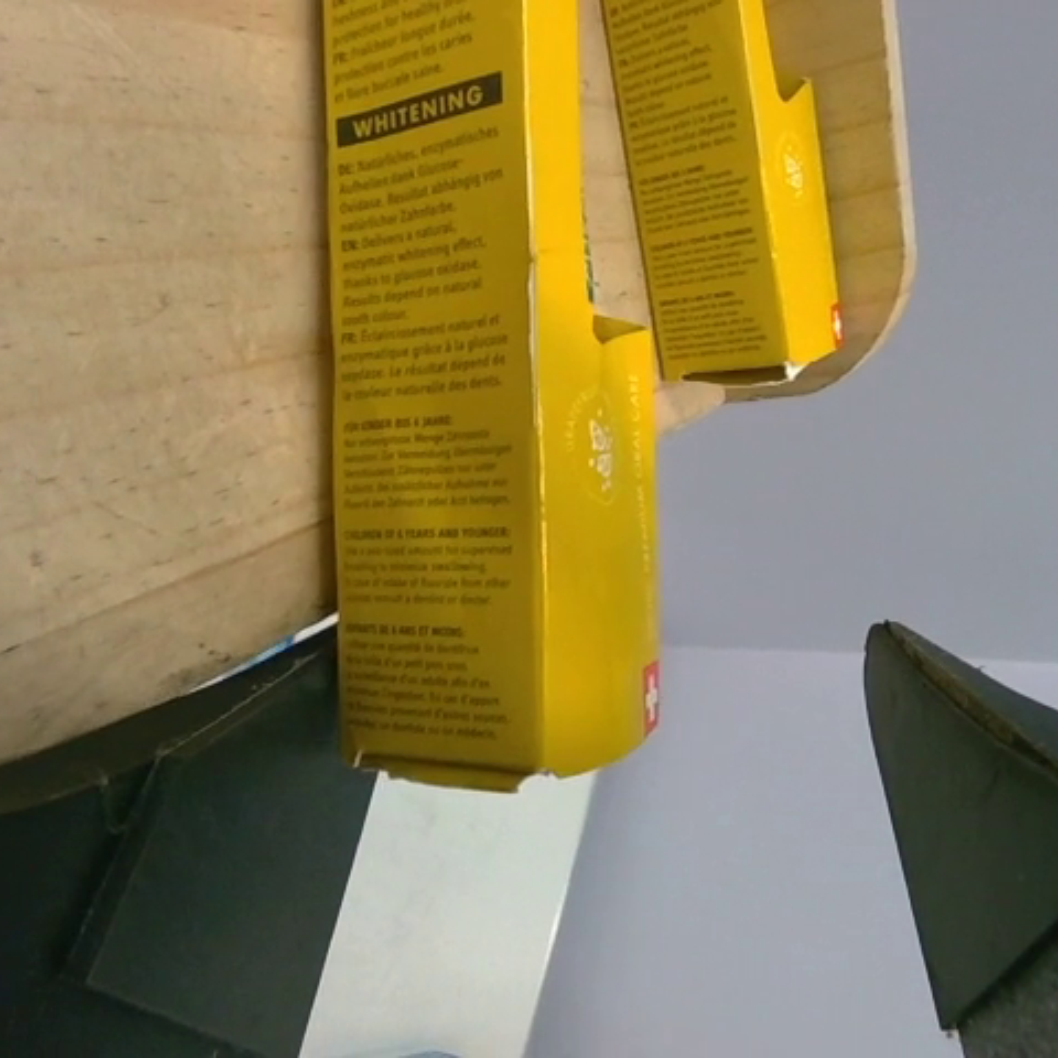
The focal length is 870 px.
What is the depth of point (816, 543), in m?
0.770
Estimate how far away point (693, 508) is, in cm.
76.8
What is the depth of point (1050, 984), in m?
0.080
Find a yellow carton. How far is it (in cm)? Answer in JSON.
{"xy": [494, 406], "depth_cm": 10.6}
